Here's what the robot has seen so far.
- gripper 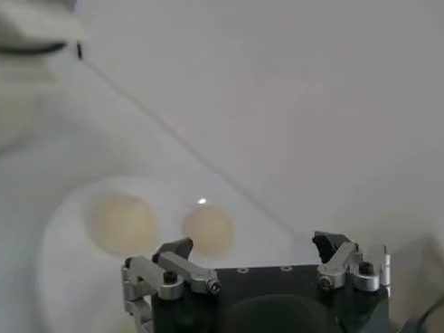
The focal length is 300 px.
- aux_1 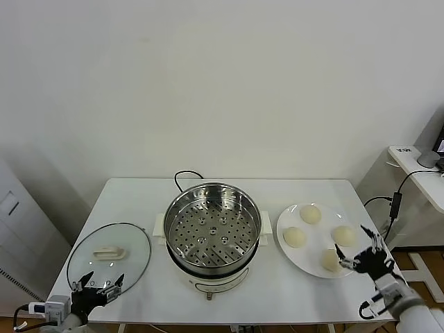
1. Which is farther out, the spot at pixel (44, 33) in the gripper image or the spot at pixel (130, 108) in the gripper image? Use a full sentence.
Between the spot at pixel (130, 108) in the gripper image and the spot at pixel (44, 33) in the gripper image, the one that lies farther from the camera is the spot at pixel (130, 108) in the gripper image.
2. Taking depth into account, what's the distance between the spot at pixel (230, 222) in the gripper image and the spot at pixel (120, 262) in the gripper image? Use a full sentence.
The 3D distance between the spot at pixel (230, 222) in the gripper image and the spot at pixel (120, 262) in the gripper image comes to 23.9 centimetres.
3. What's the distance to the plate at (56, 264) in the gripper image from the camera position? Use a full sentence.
The depth at the plate at (56, 264) in the gripper image is 29.7 centimetres.
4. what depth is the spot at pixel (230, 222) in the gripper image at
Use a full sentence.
From the lens, the spot at pixel (230, 222) in the gripper image is about 55.1 centimetres away.
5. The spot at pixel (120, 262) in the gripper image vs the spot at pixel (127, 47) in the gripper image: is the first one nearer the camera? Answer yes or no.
Yes.
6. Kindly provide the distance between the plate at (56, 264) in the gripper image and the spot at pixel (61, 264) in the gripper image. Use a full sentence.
The direct distance between the plate at (56, 264) in the gripper image and the spot at pixel (61, 264) in the gripper image works out to 0.5 centimetres.
